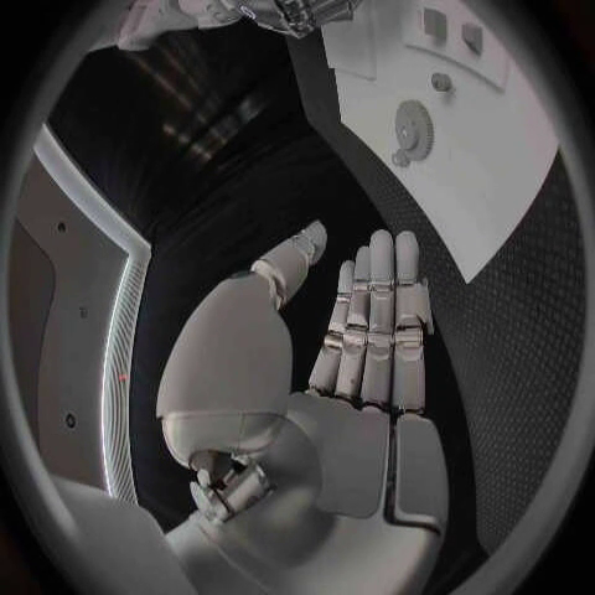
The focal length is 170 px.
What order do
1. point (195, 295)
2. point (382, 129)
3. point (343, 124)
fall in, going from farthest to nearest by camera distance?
point (195, 295) > point (343, 124) > point (382, 129)

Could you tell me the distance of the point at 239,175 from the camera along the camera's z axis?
48.64 inches

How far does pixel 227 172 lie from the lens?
1.27 meters

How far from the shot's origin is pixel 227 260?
965 millimetres

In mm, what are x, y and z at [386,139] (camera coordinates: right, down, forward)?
(137, -200, 197)

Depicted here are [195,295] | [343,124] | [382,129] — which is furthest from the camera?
[195,295]

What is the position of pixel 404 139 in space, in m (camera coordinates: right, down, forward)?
(0.126, -0.151, 0.140)

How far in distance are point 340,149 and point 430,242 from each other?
0.36m

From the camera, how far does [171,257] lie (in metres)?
1.07

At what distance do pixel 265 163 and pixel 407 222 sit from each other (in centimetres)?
137.8

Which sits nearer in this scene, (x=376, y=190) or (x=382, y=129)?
(x=382, y=129)

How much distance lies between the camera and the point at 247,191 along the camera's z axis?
3.763ft

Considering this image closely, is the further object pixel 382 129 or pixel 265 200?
pixel 265 200

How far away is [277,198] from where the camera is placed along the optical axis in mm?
1070

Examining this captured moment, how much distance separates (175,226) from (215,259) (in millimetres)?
667

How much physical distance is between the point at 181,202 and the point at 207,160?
370 mm

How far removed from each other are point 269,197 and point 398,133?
3.527ft

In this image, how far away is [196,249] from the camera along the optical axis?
1.04 m

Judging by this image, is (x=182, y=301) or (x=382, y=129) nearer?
(x=382, y=129)

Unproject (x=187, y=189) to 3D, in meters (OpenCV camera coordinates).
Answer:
(-0.961, -0.737, 1.115)

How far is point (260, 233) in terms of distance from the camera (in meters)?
0.99

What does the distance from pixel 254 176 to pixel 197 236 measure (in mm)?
594

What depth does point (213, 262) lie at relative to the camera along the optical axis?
3.211ft
